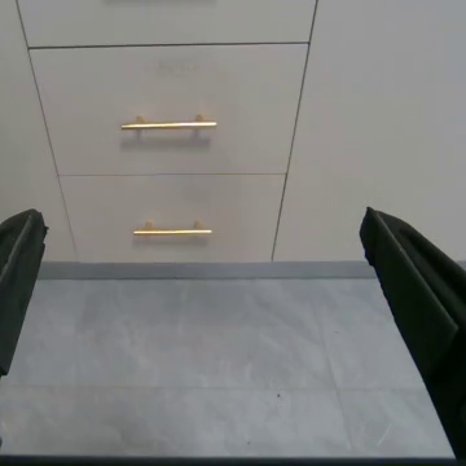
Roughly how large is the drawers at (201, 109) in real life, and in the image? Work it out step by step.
Physical span ≈ 41.3 cm
Edge pixels: (45, 109), (294, 109)
Apparent span = 294 - 45 = 249 px
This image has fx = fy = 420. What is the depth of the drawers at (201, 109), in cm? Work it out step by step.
Distance = focal length * physical span / apparent span = 420 * 41.3 / 249 = 69.7 cm
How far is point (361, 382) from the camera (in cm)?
80.3
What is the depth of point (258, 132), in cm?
73.0
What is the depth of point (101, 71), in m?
0.666
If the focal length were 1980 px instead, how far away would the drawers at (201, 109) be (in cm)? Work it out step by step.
Distance = focal length * physical span / apparent span = 1980 * 41.3 / 249 = 328.4 cm
